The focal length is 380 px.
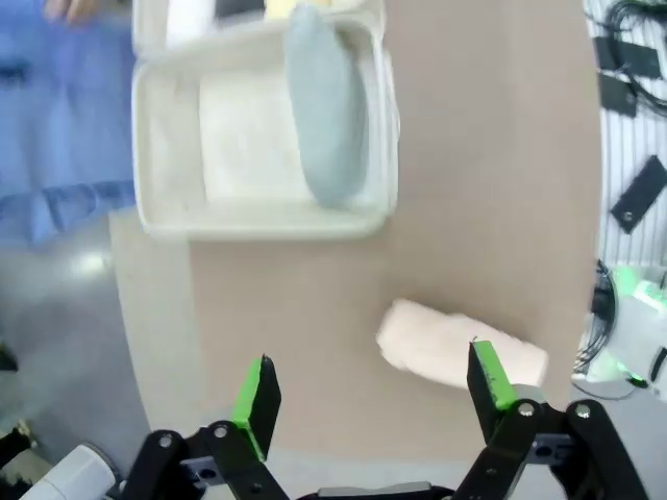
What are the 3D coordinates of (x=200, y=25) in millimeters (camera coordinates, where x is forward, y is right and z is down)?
(389, -162, -283)

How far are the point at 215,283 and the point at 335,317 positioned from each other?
0.189 meters

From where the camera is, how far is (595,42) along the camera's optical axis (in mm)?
469

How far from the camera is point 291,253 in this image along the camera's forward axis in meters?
0.518

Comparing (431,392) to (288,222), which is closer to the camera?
(288,222)

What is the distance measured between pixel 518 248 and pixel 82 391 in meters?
2.591

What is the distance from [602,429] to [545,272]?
42.9 centimetres

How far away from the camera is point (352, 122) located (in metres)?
0.378

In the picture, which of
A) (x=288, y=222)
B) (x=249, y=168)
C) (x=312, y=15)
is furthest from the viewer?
(x=249, y=168)

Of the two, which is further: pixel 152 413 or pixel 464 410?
pixel 152 413

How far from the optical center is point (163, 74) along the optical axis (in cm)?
39.8

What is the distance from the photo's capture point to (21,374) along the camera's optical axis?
219.1 cm

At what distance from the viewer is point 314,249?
510 mm

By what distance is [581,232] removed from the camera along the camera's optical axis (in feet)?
1.408

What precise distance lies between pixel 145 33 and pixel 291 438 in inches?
25.31

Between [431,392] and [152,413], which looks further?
[152,413]

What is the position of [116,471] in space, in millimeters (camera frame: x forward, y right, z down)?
(2133, -1590, 1605)

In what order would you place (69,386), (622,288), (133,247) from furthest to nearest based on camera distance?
(69,386)
(133,247)
(622,288)

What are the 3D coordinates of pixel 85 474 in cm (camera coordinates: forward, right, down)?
(190.5, -171.4, 154.0)

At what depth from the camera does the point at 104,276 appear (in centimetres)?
171.4

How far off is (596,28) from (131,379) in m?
2.371

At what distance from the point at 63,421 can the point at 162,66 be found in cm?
298.2

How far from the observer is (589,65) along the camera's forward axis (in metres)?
0.375
